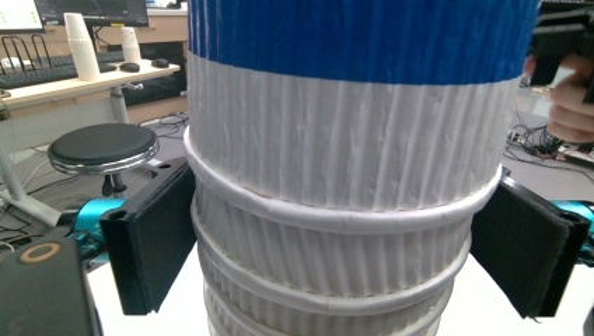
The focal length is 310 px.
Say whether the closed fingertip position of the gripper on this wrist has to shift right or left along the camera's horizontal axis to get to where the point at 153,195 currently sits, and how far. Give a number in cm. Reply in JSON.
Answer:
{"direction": "left", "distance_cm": 4.3}

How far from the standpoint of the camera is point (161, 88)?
2.64 metres

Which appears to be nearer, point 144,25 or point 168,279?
point 168,279

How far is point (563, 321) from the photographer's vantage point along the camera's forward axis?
0.37m

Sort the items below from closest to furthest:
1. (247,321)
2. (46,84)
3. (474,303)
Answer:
(247,321) < (474,303) < (46,84)

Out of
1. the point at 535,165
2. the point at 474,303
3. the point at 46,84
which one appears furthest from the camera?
the point at 535,165

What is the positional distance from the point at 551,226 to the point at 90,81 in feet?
4.93

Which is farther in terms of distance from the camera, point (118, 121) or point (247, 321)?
point (118, 121)

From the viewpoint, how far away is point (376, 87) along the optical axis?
42mm

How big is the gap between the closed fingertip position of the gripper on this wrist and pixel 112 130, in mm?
1183

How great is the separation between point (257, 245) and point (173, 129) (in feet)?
8.68

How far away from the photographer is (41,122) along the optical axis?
1.53 m

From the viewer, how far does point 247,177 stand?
0.167ft

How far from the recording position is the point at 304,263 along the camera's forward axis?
0.172ft

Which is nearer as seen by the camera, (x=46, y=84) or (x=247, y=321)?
(x=247, y=321)

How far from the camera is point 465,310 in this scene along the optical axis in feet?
1.24

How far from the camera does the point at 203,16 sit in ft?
0.16

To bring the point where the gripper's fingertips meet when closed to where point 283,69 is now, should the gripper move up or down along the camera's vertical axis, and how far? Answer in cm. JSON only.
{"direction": "up", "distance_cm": 2.1}

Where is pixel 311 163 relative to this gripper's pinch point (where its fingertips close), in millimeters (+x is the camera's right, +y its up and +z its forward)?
(-7, 8, -67)

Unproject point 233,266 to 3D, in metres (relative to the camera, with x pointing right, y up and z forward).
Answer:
(-0.012, -0.019, 0.059)

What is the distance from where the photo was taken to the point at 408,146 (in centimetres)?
4.5

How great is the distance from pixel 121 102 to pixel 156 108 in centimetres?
94.7

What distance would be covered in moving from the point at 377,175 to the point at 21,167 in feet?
8.07

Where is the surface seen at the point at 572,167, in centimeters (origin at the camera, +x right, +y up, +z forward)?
(201.7, 0.4, 221.3)

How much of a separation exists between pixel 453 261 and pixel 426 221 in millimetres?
20

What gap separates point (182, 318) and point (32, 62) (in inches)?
61.68

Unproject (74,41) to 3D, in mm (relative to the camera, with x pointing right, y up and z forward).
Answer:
(-860, 490, 1165)
